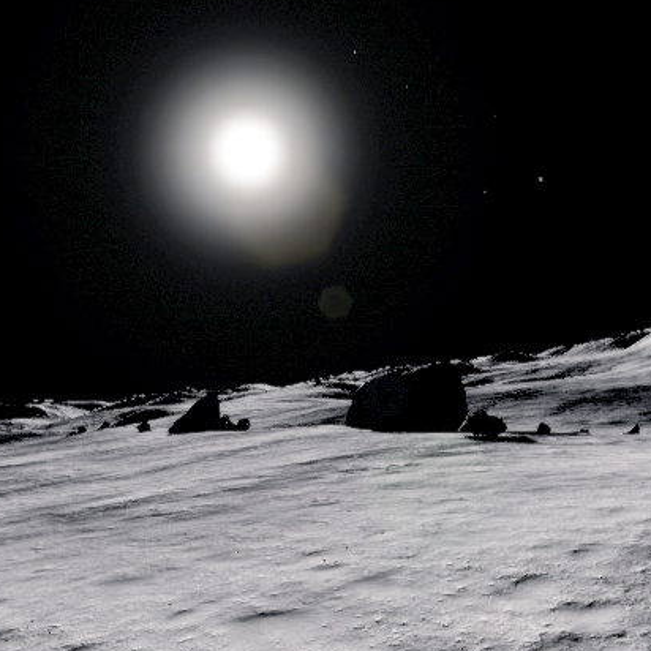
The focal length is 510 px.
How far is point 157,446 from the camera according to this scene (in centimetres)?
5004

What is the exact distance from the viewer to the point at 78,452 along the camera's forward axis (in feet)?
186

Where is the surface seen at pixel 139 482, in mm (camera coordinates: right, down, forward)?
(-9432, 8267, 26348)

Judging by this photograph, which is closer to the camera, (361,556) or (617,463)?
(361,556)

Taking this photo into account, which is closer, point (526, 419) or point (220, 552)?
point (220, 552)

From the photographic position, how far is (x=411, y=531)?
9.80 meters

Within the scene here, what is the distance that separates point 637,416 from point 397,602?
239 feet

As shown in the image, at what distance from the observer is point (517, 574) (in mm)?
6614

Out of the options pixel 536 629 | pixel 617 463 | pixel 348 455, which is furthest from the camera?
pixel 348 455

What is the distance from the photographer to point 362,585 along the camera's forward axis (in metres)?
7.07

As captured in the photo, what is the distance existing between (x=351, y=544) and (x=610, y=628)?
17.7 feet

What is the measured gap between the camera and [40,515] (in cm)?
2013

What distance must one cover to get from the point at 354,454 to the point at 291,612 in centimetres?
1916

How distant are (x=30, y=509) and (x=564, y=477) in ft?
71.0

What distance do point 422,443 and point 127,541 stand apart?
56.7ft

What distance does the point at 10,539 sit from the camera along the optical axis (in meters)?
15.9

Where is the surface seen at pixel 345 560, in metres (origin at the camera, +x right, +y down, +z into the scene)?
(0.37, 4.07, 8.49)

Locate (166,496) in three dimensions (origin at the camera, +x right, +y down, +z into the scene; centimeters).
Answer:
(-612, 683, 1992)

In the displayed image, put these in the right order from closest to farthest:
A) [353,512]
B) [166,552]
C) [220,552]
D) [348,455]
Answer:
[220,552] → [166,552] → [353,512] → [348,455]

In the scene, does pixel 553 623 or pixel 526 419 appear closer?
pixel 553 623

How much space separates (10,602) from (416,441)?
858 inches

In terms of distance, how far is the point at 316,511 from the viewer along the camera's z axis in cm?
1323

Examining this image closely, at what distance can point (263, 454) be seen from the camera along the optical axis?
31.0 m
